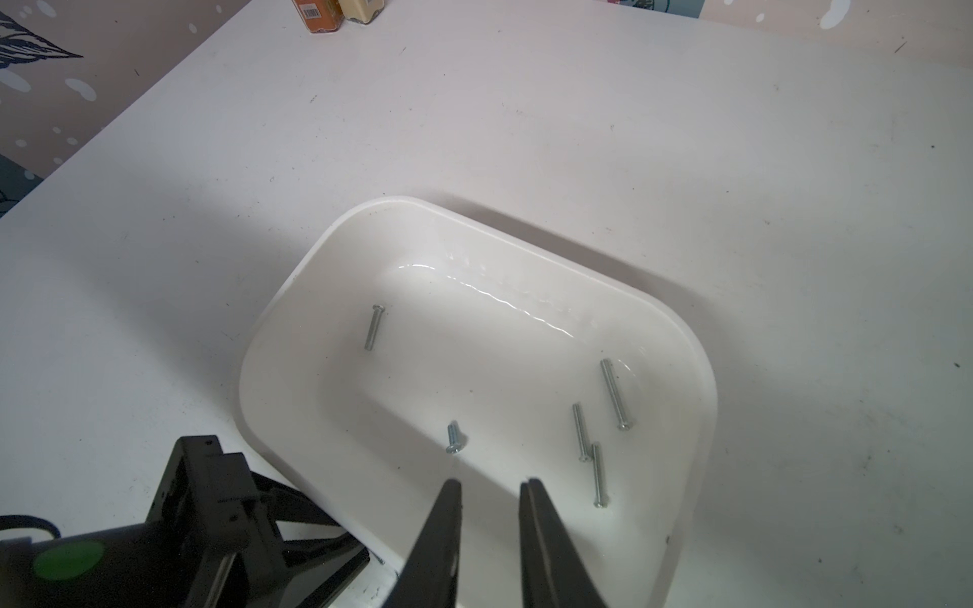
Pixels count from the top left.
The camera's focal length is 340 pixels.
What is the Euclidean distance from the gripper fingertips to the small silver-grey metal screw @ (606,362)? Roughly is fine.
I'd put it at 17 cm.
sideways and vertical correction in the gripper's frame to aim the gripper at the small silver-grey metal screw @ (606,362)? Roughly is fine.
It's 8 cm to the right and 5 cm down in the gripper's frame.
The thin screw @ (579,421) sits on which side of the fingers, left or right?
I'm going with right.
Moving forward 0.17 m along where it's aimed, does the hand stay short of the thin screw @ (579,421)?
no
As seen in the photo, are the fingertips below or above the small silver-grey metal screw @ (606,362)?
The fingertips appear below the small silver-grey metal screw @ (606,362) in the photo.
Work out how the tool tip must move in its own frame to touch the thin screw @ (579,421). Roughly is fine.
In the gripper frame, the offset from the fingertips to the thin screw @ (579,421) is 6 cm to the right, 8 cm down and 11 cm forward.
